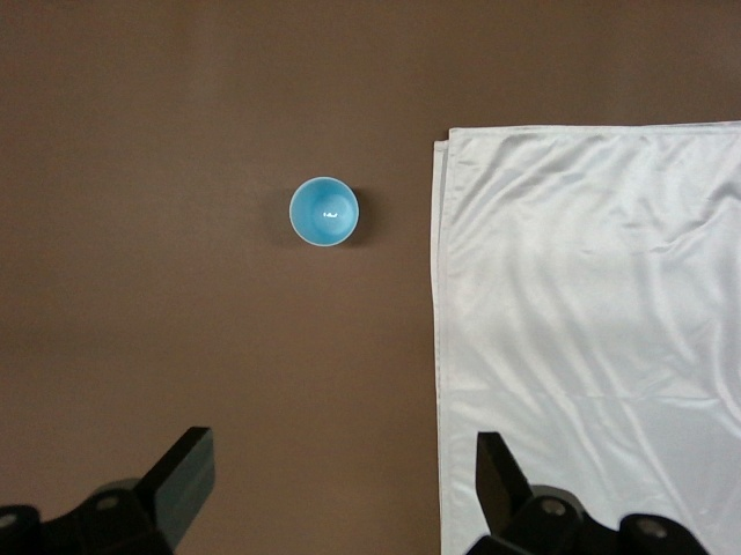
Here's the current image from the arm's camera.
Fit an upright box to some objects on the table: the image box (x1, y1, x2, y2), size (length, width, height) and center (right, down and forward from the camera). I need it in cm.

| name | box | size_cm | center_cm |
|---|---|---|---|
| blue cup | [289, 177, 359, 246] | [7.8, 7.4, 5.9] | [-5.4, -8.0, 55.0] |

